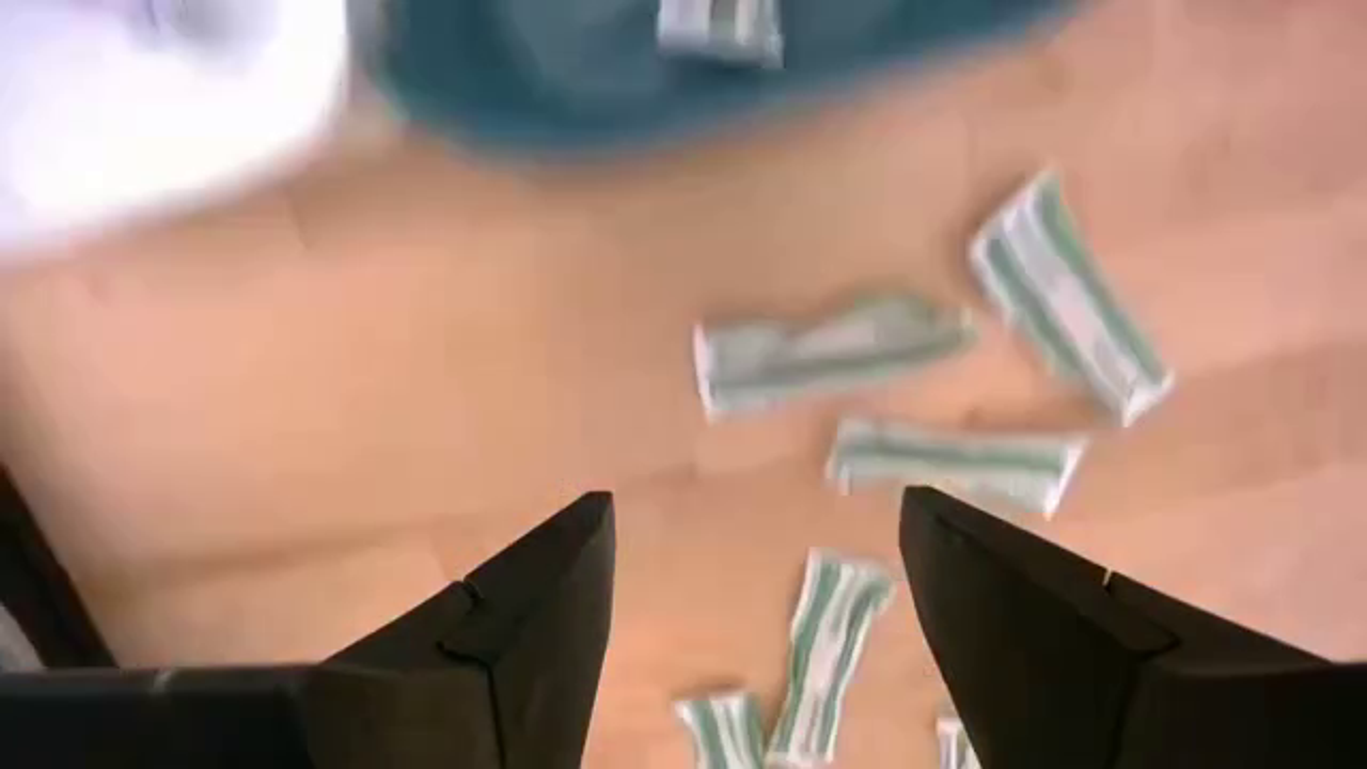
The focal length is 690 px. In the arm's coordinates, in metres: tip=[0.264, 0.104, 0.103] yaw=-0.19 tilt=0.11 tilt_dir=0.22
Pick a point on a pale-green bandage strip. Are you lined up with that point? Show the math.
Pale-green bandage strip: at (718, 716)
Going straight down, the gripper lands at: (689, 350)
Error right in the picture ~ 0.010 m
Error up in the picture ~ -0.139 m
Picture right, in the arm's axes = (cos(yaw), sin(yaw)) = (cos(-0.19), sin(-0.19)) = (0.982, -0.189)
Picture up, in the arm's axes = (-sin(yaw), cos(yaw)) = (0.189, 0.982)
Move = error right * picture right + error up * picture up = 0.010 * (0.982, -0.189) + (-0.139) * (0.189, 0.982) = (-0.016, -0.138) m
New position = tip + move = (0.264, 0.104) + (-0.016, -0.138) = (0.248, -0.034) m
Distance to move = sqrt((-0.016)**2 + (-0.138)**2) = 0.139 m
Lined up (within 0.02 m)? 0.139 >= 0.02, so no
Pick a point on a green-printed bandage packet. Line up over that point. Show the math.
Green-printed bandage packet: at (998, 468)
Going straight down, the gripper lands at: (689, 350)
Error right in the picture ~ 0.102 m
Error up in the picture ~ -0.043 m
Picture right, in the arm's axes = (cos(yaw), sin(yaw)) = (cos(-0.19), sin(-0.19)) = (0.982, -0.189)
Picture up, in the arm's axes = (-sin(yaw), cos(yaw)) = (0.189, 0.982)
Move = error right * picture right + error up * picture up = 0.102 * (0.982, -0.189) + (-0.043) * (0.189, 0.982) = (0.092, -0.062) m
New position = tip + move = (0.264, 0.104) + (0.092, -0.062) = (0.356, 0.042) m
Distance to move = sqrt(0.092**2 + (-0.062)**2) = 0.111 m
Lined up before moving (within 0.02 m)? 0.111 >= 0.02, so no
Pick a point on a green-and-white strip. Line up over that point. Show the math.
Green-and-white strip: at (1032, 259)
Going straight down, the gripper lands at: (689, 350)
Error right in the picture ~ 0.104 m
Error up in the picture ~ 0.026 m
Picture right, in the arm's axes = (cos(yaw), sin(yaw)) = (cos(-0.19), sin(-0.19)) = (0.982, -0.189)
Picture up, in the arm's axes = (-sin(yaw), cos(yaw)) = (0.189, 0.982)
Move = error right * picture right + error up * picture up = 0.104 * (0.982, -0.189) + 0.026 * (0.189, 0.982) = (0.107, 0.006) m
New position = tip + move = (0.264, 0.104) + (0.107, 0.006) = (0.371, 0.110) m
Distance to move = sqrt(0.107**2 + 0.006**2) = 0.107 m
Lined up before moving (within 0.02 m)? 0.107 >= 0.02, so no
